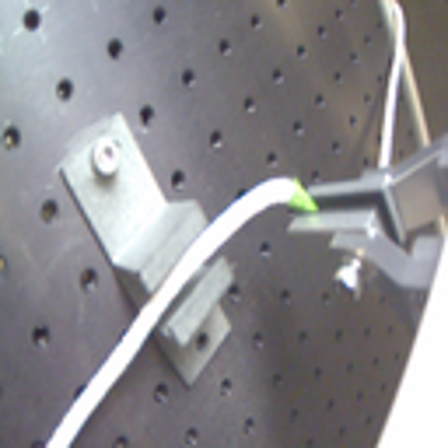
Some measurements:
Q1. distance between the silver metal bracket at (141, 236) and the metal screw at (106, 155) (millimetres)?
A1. Approximately 26mm.

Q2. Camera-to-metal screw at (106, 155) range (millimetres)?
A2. Approximately 131mm.

